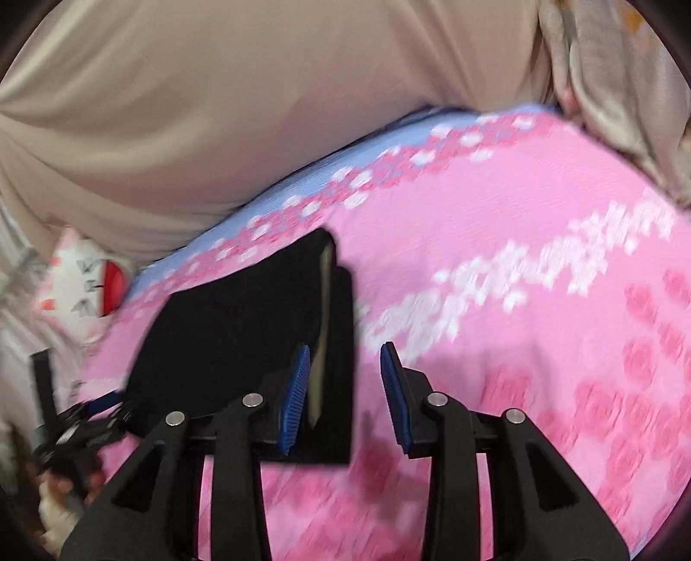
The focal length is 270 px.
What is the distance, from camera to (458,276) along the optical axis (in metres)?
0.212

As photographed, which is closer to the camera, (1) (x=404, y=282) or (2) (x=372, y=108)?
(1) (x=404, y=282)

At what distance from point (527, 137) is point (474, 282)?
29.8 cm

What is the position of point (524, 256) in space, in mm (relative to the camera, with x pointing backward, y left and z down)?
(-189, -155, -21)

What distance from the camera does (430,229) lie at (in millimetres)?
265

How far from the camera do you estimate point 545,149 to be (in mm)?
263

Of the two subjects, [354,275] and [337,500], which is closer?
[337,500]

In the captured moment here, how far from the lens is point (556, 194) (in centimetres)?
21.0

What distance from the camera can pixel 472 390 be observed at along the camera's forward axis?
0.491 ft

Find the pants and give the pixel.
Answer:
(242, 327)

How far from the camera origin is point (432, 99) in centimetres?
38.8

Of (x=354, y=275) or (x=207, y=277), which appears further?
(x=207, y=277)

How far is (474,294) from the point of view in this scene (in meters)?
0.193

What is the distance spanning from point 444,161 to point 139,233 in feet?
2.418

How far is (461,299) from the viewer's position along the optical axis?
19.7 centimetres

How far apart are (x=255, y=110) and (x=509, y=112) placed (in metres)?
0.449

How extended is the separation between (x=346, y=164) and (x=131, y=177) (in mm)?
449

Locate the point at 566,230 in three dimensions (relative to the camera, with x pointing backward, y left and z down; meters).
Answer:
(-0.181, -0.207, -0.047)
